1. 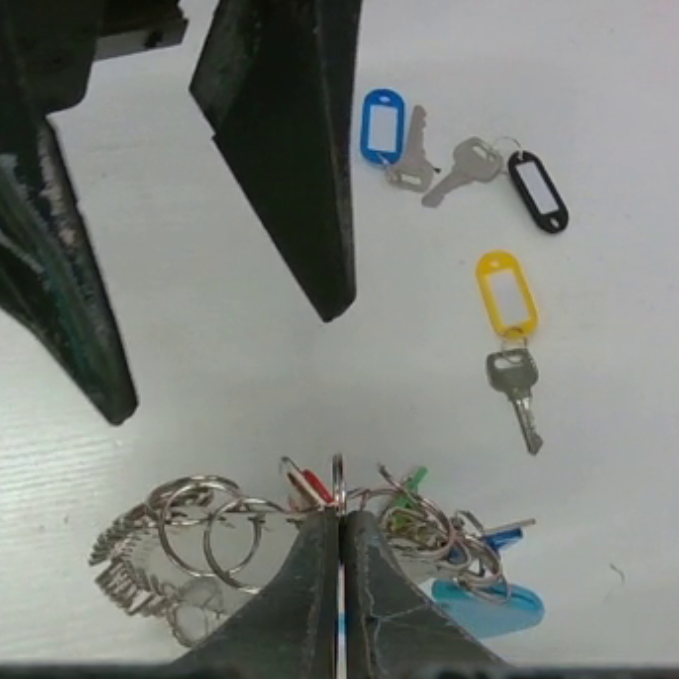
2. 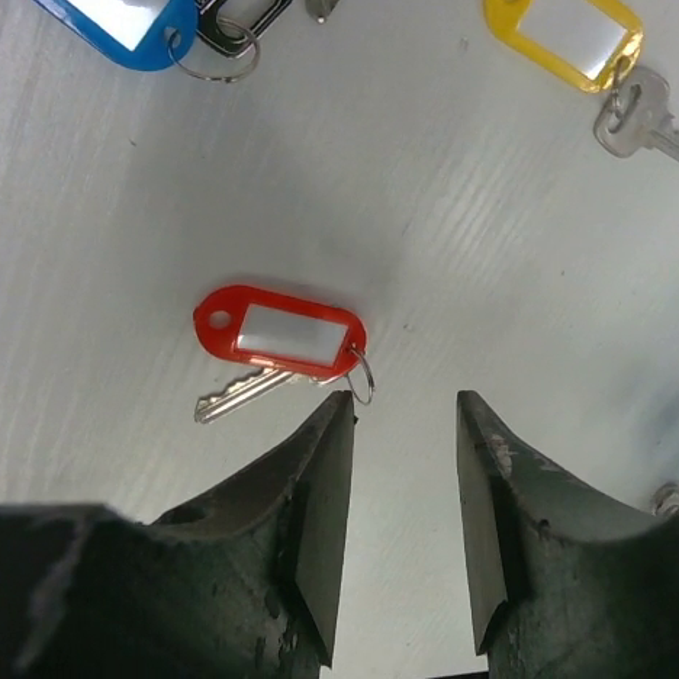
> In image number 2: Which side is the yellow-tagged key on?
Right.
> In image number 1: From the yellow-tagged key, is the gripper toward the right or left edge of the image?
Left.
